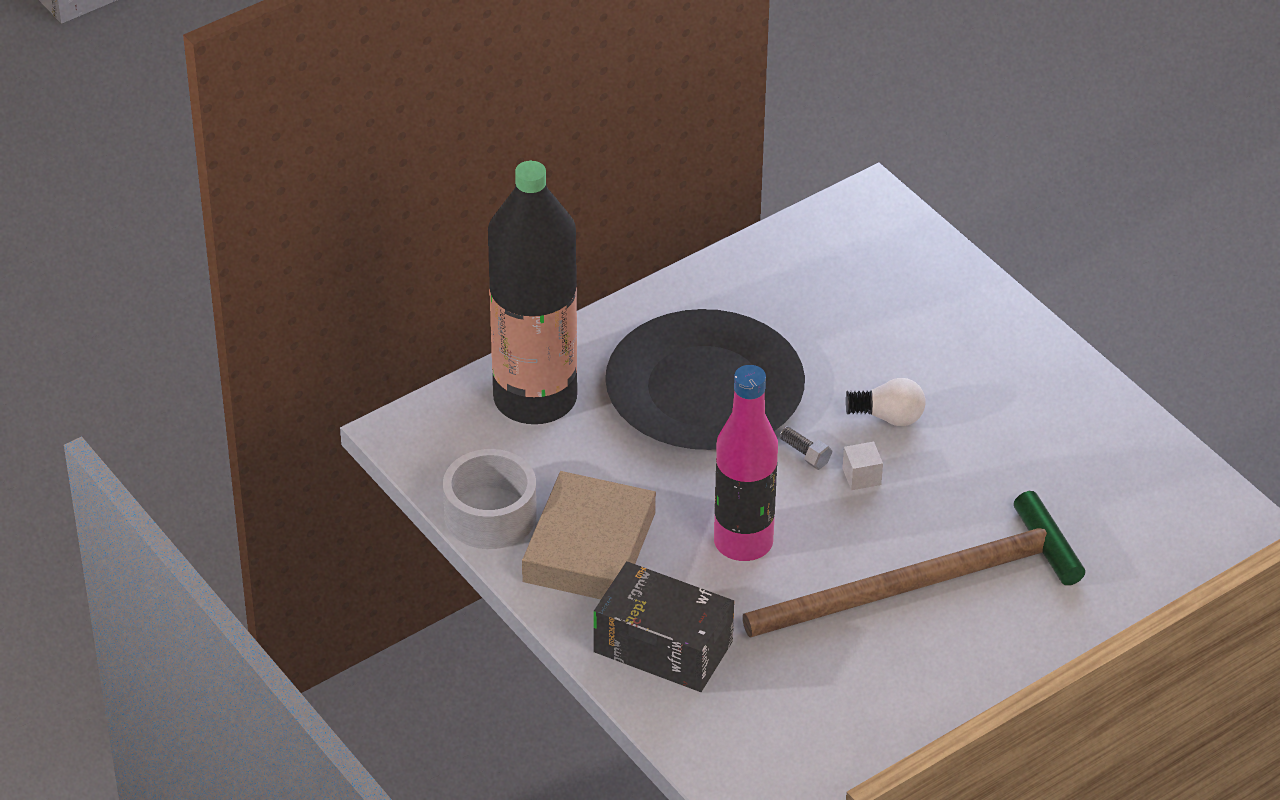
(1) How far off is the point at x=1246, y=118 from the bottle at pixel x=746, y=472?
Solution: They're about 1.8m apart.
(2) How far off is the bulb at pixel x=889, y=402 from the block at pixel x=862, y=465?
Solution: They're about 0.1m apart.
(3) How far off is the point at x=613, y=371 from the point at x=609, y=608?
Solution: They're about 0.4m apart.
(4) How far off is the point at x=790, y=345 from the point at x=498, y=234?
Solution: They're about 0.4m apart.
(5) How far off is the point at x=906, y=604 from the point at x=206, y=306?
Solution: They're about 1.6m apart.
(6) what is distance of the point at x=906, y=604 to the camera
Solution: Close to 3.5m.
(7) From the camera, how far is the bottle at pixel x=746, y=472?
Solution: Somewhere near 3.5m.
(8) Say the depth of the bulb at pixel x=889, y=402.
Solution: Around 3.6m.
